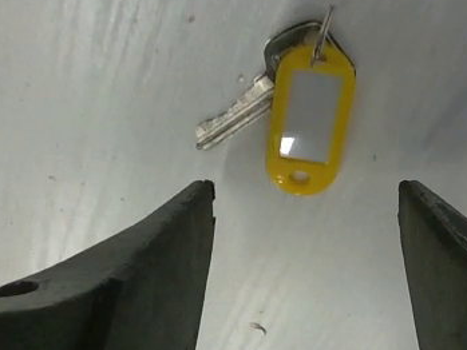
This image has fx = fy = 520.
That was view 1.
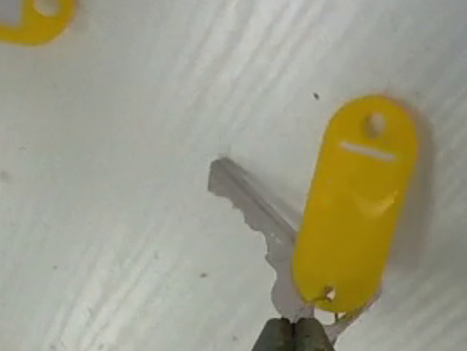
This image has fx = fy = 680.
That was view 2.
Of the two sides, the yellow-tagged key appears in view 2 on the right.
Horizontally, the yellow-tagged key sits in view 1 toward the right.
